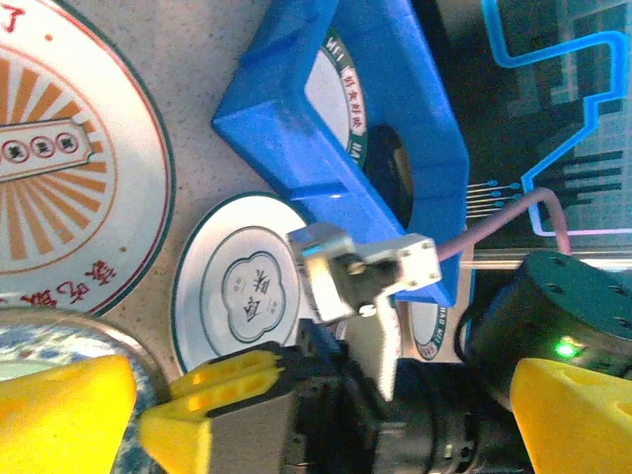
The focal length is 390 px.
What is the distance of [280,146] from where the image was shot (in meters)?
0.288

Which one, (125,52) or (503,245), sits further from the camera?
(503,245)

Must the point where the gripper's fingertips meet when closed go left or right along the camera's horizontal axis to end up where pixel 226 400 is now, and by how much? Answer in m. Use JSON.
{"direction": "left", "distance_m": 0.040}

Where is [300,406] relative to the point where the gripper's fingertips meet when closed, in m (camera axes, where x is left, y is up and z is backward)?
(0.008, -0.040, -0.074)

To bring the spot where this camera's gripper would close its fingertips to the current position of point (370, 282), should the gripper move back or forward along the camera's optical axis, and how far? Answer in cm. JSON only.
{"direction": "forward", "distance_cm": 6.5}

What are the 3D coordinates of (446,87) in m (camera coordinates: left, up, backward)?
(-0.211, 0.240, -0.615)

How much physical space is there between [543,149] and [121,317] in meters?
0.710

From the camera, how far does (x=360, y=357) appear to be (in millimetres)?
182

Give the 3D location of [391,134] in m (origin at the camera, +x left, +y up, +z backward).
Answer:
(-0.105, 0.141, -0.532)

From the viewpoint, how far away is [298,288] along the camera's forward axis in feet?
1.221

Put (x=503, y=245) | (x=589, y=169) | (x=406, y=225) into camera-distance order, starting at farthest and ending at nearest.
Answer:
(x=503, y=245) > (x=589, y=169) > (x=406, y=225)

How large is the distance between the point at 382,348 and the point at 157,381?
0.100 m

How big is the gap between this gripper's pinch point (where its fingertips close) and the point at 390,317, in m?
0.078

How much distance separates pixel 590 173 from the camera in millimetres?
688

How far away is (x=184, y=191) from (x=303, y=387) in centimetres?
17.5

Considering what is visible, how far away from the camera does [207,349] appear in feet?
0.923

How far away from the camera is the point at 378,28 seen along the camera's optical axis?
418 millimetres

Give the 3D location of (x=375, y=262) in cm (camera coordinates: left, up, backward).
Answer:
(-2.5, -1.1, -16.0)

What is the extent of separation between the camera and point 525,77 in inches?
22.32

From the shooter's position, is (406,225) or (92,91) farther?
(406,225)

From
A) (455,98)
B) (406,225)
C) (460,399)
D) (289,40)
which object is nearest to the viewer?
(460,399)

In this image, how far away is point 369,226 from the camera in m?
0.362

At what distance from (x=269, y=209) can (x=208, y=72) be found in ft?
0.390

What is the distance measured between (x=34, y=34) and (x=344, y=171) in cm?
19.4

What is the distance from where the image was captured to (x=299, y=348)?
20.5 cm

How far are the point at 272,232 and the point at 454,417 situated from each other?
0.211 metres

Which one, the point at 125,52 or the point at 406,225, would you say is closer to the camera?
the point at 125,52
